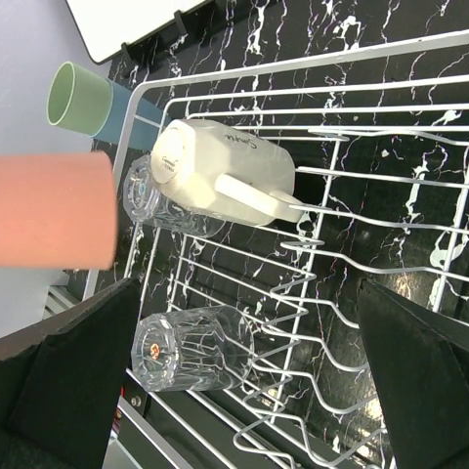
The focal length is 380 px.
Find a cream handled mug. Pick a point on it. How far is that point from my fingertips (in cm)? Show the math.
Where the fingertips would meet: at (244, 288), depth ~ 14.9 cm
Cream handled mug: at (224, 173), depth ~ 29.7 cm
Forward = object depth - fingertip depth = 29.7 - 14.9 = 14.8 cm
Right of the fingertips ~ -1.8 cm
Down from the fingertips ~ -7.0 cm
Total distance = sqrt(forward**2 + right**2 + down**2) = sqrt(14.8**2 + (-1.8)**2 + (-7.0)**2) = 16.5 cm
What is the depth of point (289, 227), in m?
0.39
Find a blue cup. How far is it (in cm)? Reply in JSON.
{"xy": [144, 136], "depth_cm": 51.9}
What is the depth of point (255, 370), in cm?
38.6
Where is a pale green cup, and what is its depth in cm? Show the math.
Position in the image: (81, 95)
Edges: (71, 129), (88, 70)
Span in the image = sqrt((88 - 71)**2 + (129 - 70)**2) = 61 px
True span ~ 7.1 cm
Distance = focal length * true span / span in the image = 380 * 7.1 / 61 = 44.2 cm
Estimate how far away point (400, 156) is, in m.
0.32
